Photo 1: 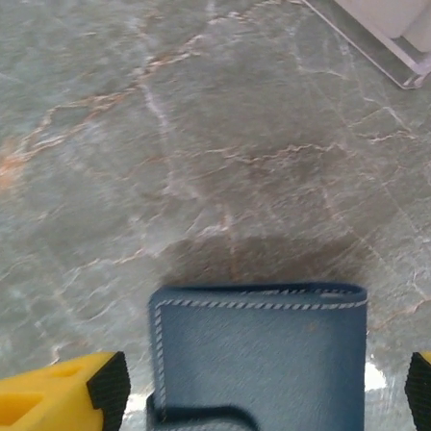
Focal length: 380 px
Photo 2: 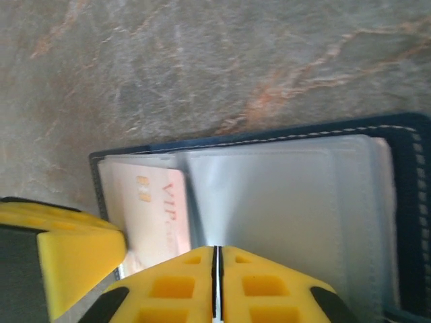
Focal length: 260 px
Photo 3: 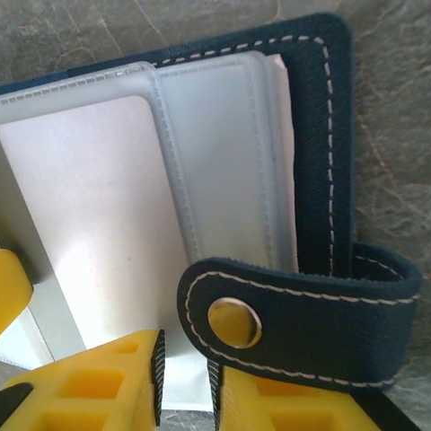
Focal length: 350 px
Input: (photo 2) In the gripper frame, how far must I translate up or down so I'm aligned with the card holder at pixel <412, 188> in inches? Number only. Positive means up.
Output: 1.5
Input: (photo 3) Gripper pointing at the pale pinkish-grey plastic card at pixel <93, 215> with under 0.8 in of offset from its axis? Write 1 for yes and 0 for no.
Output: 0
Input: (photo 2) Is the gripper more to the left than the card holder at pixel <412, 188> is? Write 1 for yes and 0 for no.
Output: 1
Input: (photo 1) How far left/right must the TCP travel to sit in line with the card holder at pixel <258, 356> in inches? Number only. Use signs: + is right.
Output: -0.1
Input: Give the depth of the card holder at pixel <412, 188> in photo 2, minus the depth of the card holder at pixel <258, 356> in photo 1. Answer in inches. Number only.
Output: -2.3
